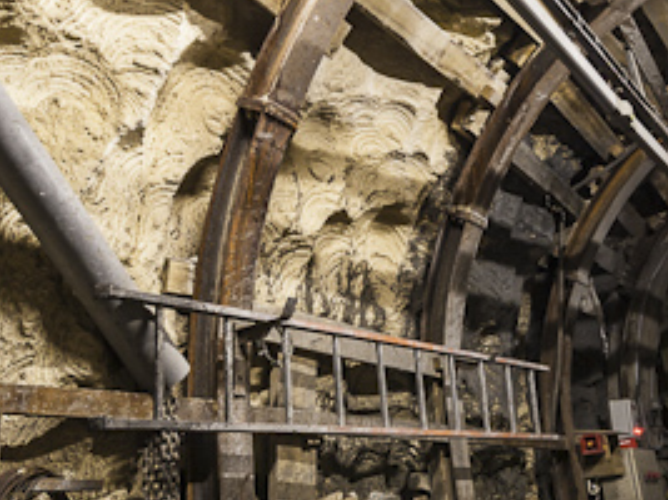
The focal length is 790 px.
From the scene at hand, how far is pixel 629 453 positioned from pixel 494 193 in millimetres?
3440

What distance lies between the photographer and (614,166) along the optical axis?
7.36m

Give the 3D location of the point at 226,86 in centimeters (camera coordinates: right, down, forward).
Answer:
(-63, -101, 495)

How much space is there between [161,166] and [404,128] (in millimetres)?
2055

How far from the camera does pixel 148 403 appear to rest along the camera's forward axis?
12.7 feet

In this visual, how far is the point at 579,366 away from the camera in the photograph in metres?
8.89

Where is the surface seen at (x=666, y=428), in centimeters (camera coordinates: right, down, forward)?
(437, 232, 993)

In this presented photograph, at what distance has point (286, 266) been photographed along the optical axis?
559cm

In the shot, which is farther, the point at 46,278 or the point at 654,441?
the point at 654,441

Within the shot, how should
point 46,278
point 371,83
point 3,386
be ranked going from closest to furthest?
1. point 3,386
2. point 46,278
3. point 371,83

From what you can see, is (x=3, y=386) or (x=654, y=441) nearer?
(x=3, y=386)

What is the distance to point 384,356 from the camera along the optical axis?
565 centimetres

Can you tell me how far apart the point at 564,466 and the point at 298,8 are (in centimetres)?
518

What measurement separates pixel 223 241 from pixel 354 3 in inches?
68.0

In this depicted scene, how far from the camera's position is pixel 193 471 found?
440 centimetres

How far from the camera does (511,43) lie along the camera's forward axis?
20.2 ft

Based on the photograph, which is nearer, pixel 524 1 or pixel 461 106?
pixel 524 1

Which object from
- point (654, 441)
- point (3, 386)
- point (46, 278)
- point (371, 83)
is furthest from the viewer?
point (654, 441)

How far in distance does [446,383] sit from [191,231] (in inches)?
89.5

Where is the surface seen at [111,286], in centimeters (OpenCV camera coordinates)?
(-101, 16, 384)

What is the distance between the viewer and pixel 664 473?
29.1 feet

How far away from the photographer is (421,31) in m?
5.48

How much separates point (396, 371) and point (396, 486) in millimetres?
874
